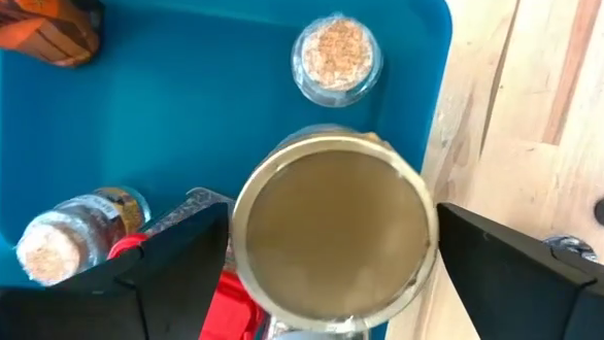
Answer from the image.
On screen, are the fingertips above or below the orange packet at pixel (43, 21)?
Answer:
Below.
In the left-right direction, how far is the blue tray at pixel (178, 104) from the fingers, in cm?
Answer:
8.6 centimetres left.
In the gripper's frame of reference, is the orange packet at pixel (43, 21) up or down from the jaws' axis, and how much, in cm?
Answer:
6.3 centimetres up.
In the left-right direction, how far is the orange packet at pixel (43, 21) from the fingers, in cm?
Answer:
13.7 centimetres left.
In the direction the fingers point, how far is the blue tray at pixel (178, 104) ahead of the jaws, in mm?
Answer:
About 104 millimetres.
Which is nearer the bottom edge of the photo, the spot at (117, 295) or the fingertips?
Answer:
The spot at (117, 295).
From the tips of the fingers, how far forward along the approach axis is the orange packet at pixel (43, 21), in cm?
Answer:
About 7.7 centimetres.
